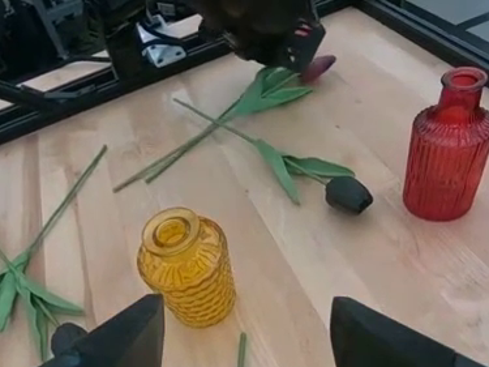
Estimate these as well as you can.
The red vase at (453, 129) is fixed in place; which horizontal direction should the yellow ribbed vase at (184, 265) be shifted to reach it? right
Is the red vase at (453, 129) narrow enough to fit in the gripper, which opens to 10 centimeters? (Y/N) Y
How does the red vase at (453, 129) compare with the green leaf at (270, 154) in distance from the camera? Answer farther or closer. closer
